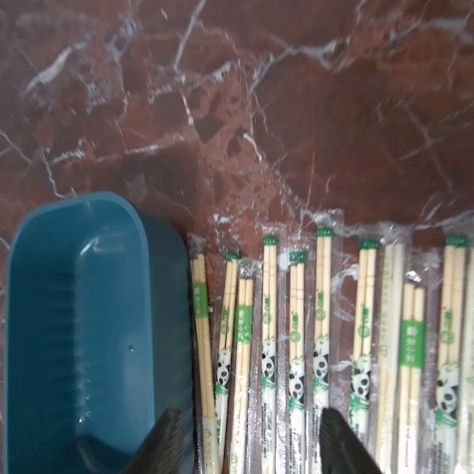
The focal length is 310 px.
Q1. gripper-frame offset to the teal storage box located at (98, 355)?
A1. left: 15.2 centimetres, down: 14.2 centimetres, forward: 16.4 centimetres

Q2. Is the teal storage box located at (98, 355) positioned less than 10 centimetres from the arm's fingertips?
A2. no

